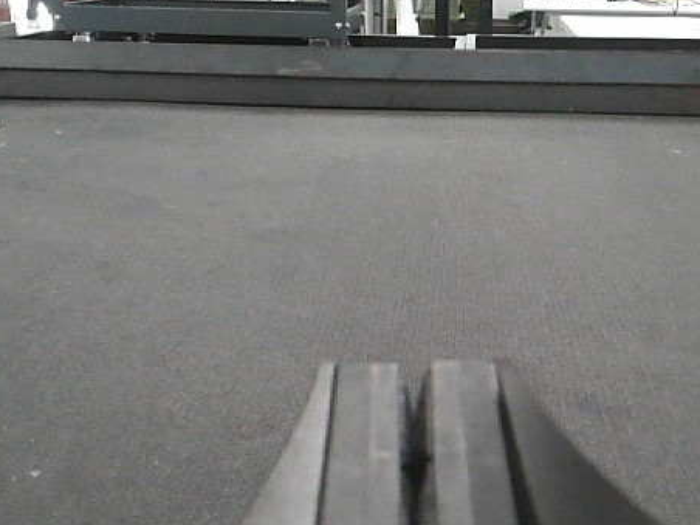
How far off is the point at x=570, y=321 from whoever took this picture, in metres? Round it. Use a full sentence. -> The range from the camera to the point at x=570, y=321 is 0.46 metres.
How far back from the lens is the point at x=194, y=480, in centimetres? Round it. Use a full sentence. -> The camera sees the point at x=194, y=480 at a depth of 34 centimetres.
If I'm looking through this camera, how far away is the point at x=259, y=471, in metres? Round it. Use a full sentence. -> Looking through the camera, the point at x=259, y=471 is about 0.35 metres away.
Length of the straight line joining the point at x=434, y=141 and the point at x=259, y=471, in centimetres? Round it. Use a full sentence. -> As the crow flies, the point at x=434, y=141 to the point at x=259, y=471 is 57 centimetres.
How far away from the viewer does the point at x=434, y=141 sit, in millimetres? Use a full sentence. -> The range from the camera to the point at x=434, y=141 is 849 millimetres.
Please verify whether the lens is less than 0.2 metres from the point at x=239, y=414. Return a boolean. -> False
